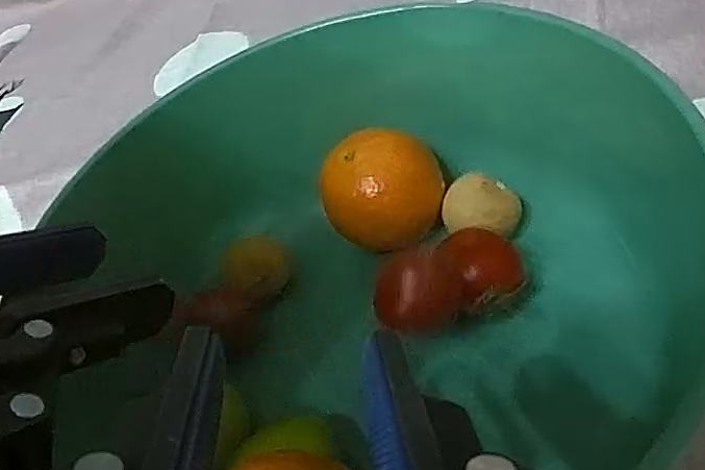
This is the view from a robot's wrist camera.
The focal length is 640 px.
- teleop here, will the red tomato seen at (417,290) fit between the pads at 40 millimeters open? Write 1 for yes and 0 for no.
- 1
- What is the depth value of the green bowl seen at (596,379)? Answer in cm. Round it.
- 17 centimeters.
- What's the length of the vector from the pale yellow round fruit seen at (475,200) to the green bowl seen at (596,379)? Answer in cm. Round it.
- 8 centimeters.
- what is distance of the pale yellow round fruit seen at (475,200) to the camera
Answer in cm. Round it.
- 22 centimeters.
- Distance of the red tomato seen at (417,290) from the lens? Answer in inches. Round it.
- 8 inches.
